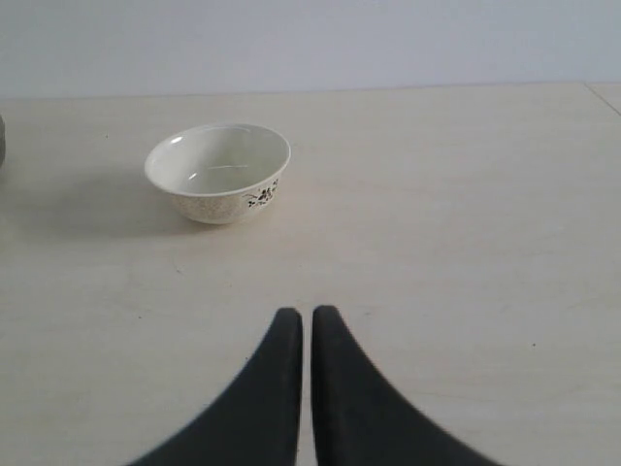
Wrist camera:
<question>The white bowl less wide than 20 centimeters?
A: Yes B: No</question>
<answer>A: Yes</answer>
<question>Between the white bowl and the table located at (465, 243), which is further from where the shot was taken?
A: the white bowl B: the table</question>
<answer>A: the white bowl</answer>
